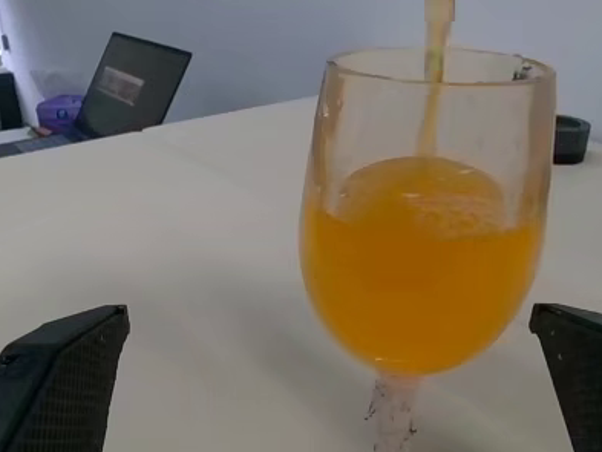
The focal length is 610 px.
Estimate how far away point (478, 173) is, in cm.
16.0
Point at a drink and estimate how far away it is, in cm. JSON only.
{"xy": [418, 265], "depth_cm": 16.5}
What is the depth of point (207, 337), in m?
0.341
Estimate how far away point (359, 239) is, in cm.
16.9
